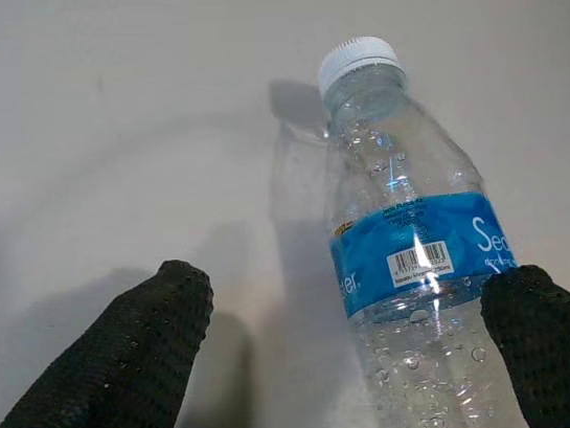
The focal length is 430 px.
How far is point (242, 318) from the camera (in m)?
0.133
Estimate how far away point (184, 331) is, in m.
0.079
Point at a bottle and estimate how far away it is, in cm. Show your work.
Pixel: (418, 241)
Edge pixels: (341, 294), (512, 256)
Apparent span = sqrt((512 - 341)**2 + (294 - 256)**2) = 175 px
Real span ~ 4.8 cm
Depth = focal length * real span / apparent span = 430 * 4.8 / 175 = 11.8 cm
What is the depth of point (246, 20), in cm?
18.7
